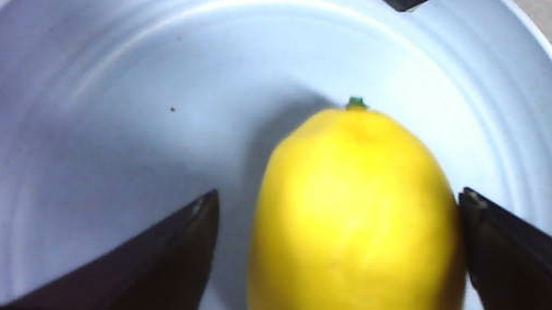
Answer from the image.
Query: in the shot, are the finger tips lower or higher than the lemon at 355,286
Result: Higher
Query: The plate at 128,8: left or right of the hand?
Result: Left
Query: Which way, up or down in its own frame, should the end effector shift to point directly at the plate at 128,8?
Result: Up
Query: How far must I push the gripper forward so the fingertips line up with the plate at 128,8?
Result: 3.1 inches
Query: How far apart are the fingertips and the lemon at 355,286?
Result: 0.7 inches
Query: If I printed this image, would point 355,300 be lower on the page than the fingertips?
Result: Yes
